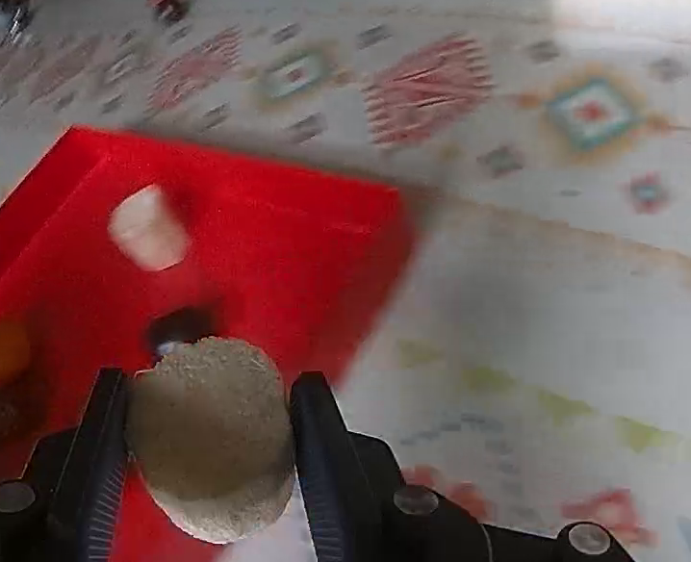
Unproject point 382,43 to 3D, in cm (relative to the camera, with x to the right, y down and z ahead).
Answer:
(2.7, -14.1, 33.8)

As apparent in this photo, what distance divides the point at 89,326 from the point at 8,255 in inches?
3.79

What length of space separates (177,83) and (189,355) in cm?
32.1

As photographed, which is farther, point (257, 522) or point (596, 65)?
point (596, 65)

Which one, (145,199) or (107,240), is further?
(107,240)

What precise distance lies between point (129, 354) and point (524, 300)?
169 mm

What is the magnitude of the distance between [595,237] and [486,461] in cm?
9.7

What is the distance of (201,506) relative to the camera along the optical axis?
0.103 metres

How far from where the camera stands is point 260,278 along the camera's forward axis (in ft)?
0.838

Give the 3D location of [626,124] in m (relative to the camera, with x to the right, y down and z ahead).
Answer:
(0.134, -0.068, 0.248)

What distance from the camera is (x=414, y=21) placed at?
341 millimetres

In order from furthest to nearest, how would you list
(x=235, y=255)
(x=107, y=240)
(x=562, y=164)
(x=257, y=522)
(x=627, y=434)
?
(x=107, y=240)
(x=235, y=255)
(x=562, y=164)
(x=627, y=434)
(x=257, y=522)

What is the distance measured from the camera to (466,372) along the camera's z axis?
0.207m

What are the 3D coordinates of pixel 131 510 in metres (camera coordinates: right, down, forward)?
(-0.078, 0.090, 0.204)

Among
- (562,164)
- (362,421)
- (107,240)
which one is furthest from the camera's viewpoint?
(107,240)

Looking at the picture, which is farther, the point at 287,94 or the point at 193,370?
the point at 287,94

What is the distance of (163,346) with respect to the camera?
0.225 meters

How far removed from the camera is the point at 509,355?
0.206 m

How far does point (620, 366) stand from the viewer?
190 millimetres

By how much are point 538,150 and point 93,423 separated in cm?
22.3

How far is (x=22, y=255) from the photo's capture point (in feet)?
1.042

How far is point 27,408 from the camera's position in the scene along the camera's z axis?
247 mm

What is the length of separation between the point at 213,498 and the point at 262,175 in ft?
0.589
